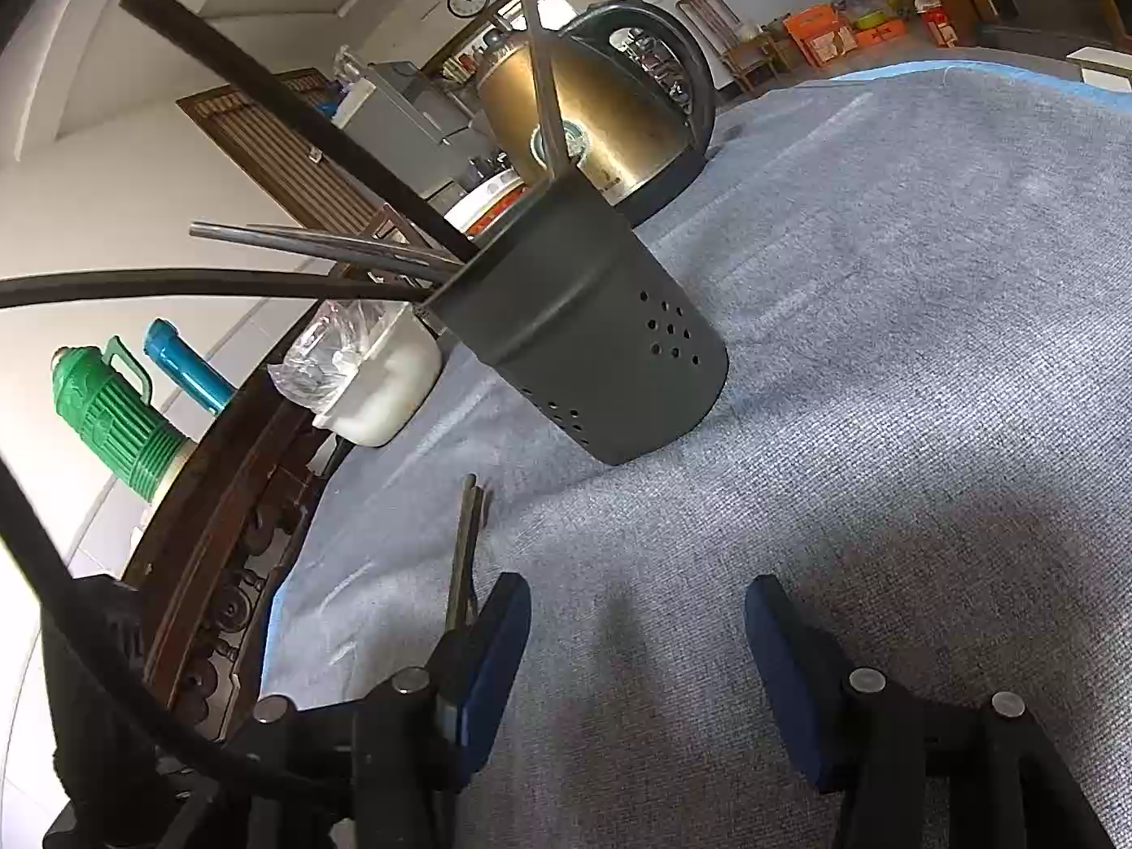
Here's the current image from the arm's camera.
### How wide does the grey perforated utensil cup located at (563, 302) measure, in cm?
~6.8 cm.

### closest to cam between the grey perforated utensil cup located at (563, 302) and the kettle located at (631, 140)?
The grey perforated utensil cup.

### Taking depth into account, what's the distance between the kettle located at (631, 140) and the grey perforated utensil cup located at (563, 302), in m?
~0.298 m.

